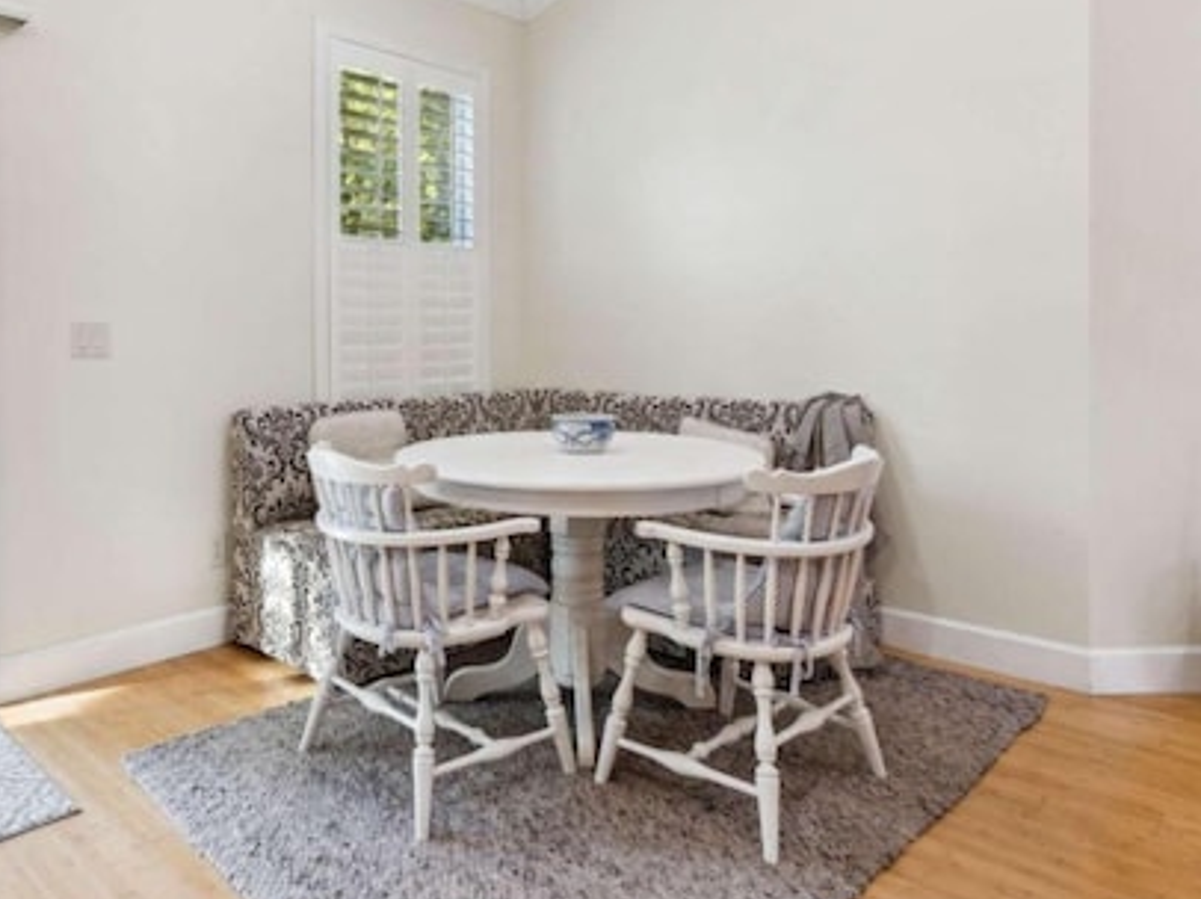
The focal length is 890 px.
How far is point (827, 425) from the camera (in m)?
3.15
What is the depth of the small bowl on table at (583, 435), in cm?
258.3
